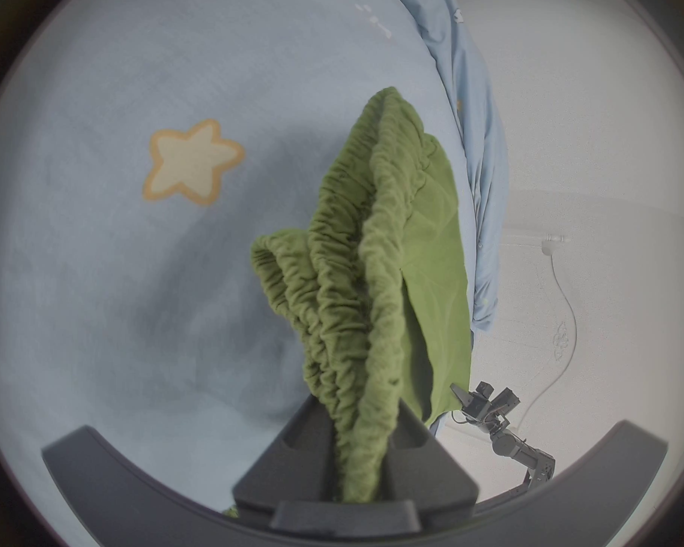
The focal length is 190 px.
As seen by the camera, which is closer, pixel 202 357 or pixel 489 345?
pixel 202 357

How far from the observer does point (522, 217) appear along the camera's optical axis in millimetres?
1136

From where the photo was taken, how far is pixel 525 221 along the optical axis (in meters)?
1.102

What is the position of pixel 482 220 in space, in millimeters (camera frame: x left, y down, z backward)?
(-407, -156, -477)

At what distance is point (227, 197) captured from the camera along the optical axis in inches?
2.63

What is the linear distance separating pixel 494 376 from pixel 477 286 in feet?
2.379

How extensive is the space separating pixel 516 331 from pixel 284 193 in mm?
1400

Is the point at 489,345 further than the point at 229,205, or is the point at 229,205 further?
the point at 489,345

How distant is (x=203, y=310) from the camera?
2.58 inches

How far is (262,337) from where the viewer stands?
0.282 ft

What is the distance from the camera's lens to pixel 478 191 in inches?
16.71

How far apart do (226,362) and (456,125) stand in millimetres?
522

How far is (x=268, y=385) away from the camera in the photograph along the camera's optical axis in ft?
0.296

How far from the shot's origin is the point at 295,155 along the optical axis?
0.085 m

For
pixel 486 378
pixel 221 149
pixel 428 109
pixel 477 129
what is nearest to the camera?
pixel 221 149

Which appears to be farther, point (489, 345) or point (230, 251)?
point (489, 345)

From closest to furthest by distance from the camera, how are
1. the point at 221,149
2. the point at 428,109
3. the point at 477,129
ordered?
the point at 221,149
the point at 428,109
the point at 477,129

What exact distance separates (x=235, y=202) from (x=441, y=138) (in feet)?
1.018

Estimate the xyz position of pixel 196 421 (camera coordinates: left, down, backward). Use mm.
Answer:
(68, 68, -63)

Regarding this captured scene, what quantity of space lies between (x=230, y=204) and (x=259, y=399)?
9.4 centimetres

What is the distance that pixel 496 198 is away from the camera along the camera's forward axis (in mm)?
426

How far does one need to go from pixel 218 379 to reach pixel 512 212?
6.281 feet

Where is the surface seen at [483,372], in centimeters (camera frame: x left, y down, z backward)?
(-84.6, 59.7, -92.2)
